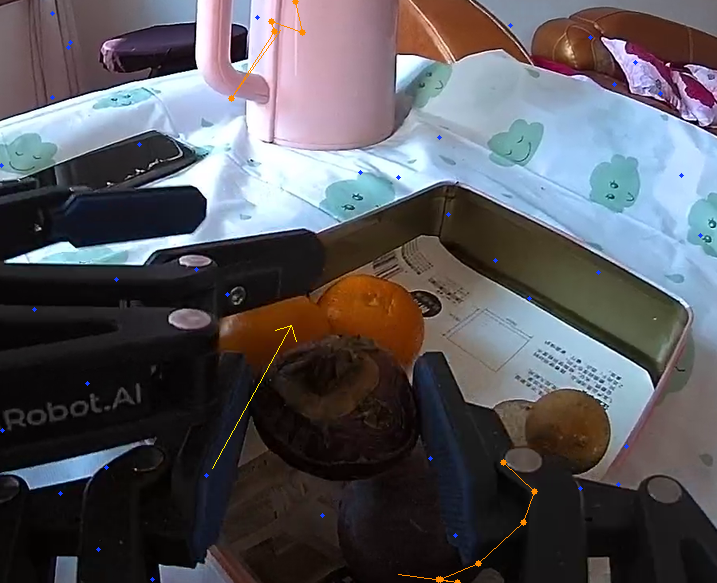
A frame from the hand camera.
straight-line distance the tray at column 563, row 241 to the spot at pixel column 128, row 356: 20.9 centimeters
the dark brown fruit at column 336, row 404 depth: 10.7 centimeters
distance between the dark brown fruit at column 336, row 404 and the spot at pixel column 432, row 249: 18.1 centimeters
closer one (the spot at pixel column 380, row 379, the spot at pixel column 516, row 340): the spot at pixel column 380, row 379
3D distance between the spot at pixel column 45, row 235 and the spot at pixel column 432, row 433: 12.6 centimeters
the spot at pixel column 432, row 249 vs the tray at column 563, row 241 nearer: the tray at column 563, row 241
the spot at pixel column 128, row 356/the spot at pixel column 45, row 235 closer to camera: the spot at pixel column 128, row 356
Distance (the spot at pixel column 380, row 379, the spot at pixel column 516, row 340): 13.6 centimeters
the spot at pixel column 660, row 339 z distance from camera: 19.9 centimeters
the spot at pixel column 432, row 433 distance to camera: 9.9 centimeters
